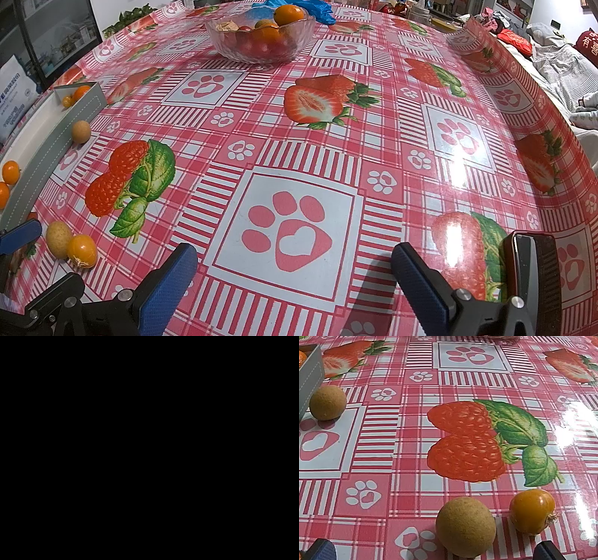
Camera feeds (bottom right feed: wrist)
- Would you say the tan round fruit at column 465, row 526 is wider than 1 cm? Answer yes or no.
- Yes.
